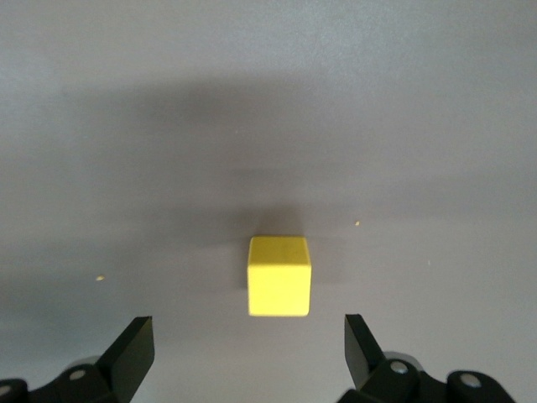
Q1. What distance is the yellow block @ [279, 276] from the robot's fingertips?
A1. About 9 centimetres.

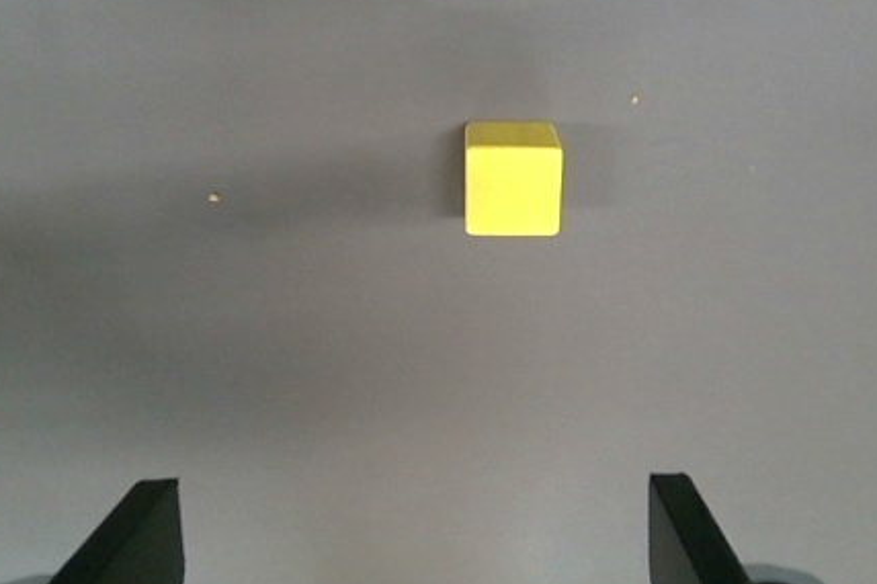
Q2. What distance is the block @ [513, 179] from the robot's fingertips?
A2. About 26 centimetres.

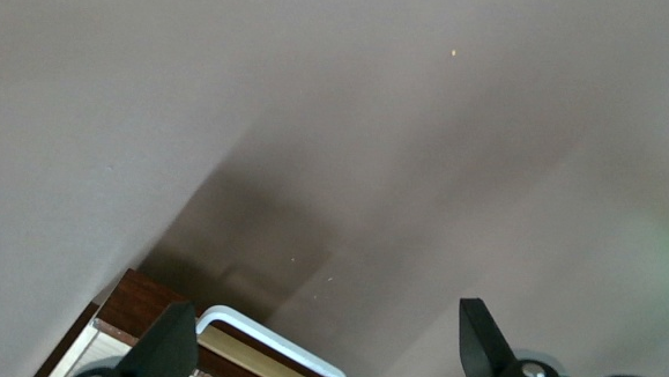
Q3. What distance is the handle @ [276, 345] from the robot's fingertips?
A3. About 30 centimetres.

